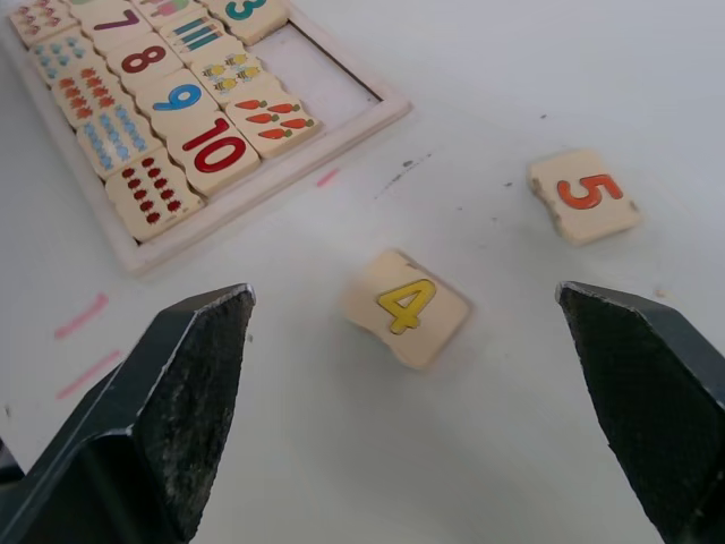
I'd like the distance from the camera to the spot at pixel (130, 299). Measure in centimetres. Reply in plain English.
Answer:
Seen from the camera, the spot at pixel (130, 299) lies at a depth of 15.4 cm.
